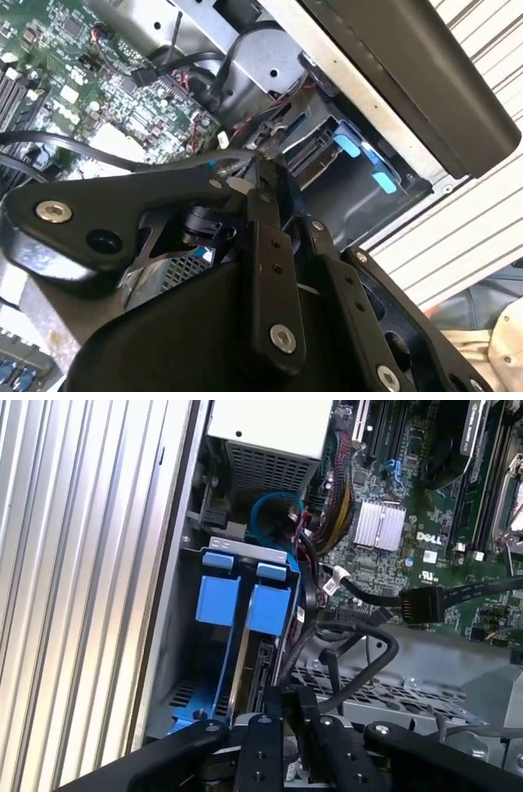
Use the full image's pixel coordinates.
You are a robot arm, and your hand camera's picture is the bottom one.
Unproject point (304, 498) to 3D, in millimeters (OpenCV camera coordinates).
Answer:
(41, -96, 310)

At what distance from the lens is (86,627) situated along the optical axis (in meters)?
0.33

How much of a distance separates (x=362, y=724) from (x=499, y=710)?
4.41 inches

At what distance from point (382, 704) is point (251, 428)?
0.22 meters

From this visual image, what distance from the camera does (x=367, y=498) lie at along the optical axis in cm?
31.3

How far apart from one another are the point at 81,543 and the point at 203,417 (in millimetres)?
228

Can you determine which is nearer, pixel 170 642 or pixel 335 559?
pixel 170 642

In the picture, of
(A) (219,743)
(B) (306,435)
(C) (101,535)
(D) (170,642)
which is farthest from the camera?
(C) (101,535)

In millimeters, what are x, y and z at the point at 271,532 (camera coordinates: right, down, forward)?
(8, -54, 260)

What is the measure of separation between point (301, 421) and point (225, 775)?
16.8 cm

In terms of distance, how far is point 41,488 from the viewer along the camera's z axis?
1.063 ft

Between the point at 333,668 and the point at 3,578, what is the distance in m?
0.34

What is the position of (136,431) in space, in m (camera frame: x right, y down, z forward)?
(-0.129, -0.172, 0.328)

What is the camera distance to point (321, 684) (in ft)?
0.91

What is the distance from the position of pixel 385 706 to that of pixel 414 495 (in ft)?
0.67

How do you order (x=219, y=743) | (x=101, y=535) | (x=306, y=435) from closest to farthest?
(x=219, y=743), (x=306, y=435), (x=101, y=535)

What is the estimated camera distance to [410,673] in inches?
13.34

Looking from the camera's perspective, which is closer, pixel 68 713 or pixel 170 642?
pixel 170 642

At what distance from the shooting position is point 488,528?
0.31 metres

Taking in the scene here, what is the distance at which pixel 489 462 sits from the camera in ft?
0.94

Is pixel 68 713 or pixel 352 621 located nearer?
pixel 352 621

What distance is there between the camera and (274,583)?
0.610 ft

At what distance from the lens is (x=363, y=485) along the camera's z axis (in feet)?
1.03
